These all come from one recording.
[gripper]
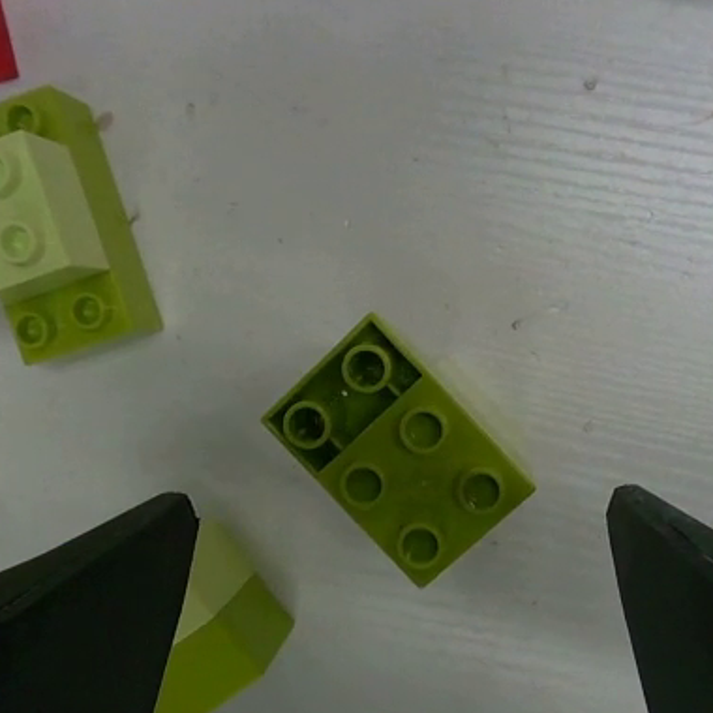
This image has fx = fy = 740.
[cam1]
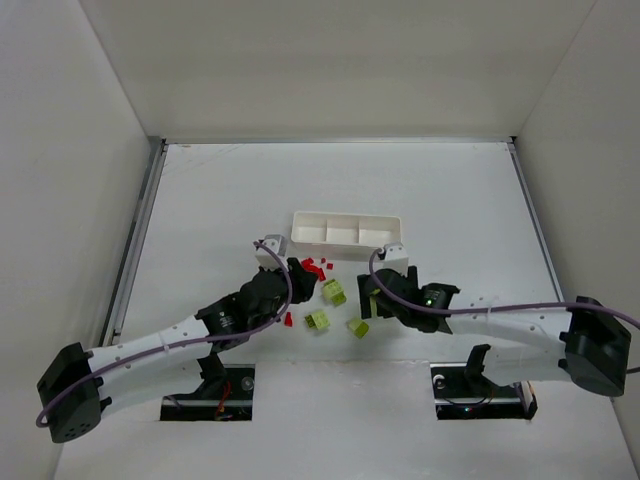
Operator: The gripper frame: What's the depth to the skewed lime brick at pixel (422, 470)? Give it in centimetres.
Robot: 14.4 centimetres
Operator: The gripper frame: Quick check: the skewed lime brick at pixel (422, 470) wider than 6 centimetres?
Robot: Nope
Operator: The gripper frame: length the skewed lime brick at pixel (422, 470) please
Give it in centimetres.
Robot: 4.7 centimetres
